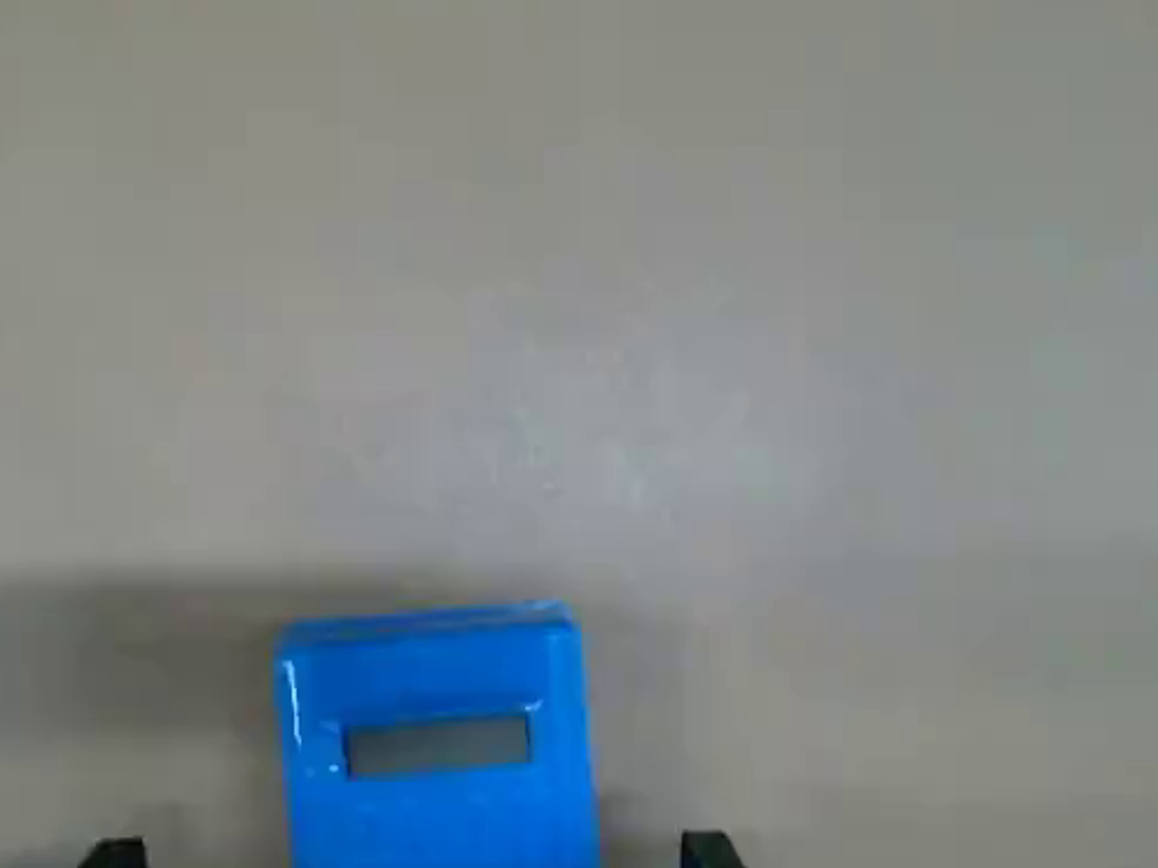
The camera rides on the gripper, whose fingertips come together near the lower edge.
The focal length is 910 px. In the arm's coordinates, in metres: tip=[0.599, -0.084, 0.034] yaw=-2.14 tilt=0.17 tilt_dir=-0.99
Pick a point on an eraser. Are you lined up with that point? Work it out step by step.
Eraser: at (440, 838)
Spot straight below the gripper: (422, 840)
Gap right in the image ≈ 0.003 m
Gap up in the image ≈ 0.003 m
Image right, in the arm's axes = (cos(yaw), sin(yaw)) = (cos(-2.14), sin(-2.14)) = (-0.539, -0.842)
Image up, in the arm's axes = (-sin(yaw), cos(yaw)) = (0.842, -0.539)
Move = gap right × image right + gap up × image up = 0.003 × (-0.539, -0.842) + 0.003 × (0.842, -0.539) = (0.001, -0.004) m
Target = tip + move = (0.599, -0.084) + (0.001, -0.004) = (0.600, -0.088) m
Length of the move = √(0.001² + (-0.004)²) = 0.004 m
Lined up (within 0.02 m)? 0.004 < 0.02, so yes
